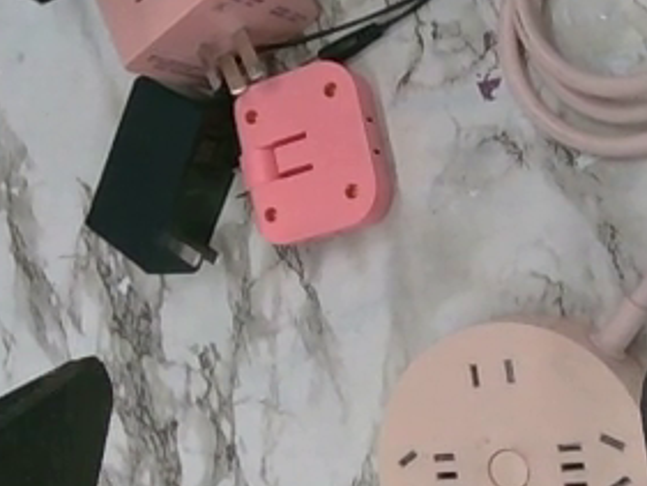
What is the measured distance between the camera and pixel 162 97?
37.6 cm

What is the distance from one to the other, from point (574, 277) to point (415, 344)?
0.225 feet

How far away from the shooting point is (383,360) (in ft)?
1.161

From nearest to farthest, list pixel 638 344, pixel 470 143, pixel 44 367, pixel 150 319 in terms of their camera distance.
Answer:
pixel 638 344 → pixel 470 143 → pixel 150 319 → pixel 44 367

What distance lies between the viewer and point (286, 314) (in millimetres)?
379

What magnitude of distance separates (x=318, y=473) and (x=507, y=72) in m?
0.177

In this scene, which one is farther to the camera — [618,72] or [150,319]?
[150,319]

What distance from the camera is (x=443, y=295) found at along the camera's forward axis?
34.0 cm

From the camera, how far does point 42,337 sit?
45.9 centimetres

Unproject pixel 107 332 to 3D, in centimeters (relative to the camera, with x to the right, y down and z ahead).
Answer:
(-10.1, 4.2, 43.5)

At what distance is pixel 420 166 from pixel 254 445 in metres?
0.140

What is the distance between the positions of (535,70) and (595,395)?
11.8 centimetres

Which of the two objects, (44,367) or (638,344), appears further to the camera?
(44,367)

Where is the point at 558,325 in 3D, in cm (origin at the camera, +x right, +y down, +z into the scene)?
(7.9, 2.8, 29.6)

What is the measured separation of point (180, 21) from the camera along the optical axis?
0.334 metres

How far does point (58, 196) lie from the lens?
0.452 meters

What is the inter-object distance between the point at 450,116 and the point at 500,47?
0.033 metres

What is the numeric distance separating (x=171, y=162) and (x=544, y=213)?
151 mm

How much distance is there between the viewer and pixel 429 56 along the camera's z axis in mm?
343

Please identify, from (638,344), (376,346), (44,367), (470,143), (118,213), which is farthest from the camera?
(44,367)

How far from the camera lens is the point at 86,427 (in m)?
0.143

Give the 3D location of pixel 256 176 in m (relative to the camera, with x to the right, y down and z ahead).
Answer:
(-0.026, -0.026, 0.363)

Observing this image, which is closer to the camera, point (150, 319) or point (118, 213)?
point (118, 213)
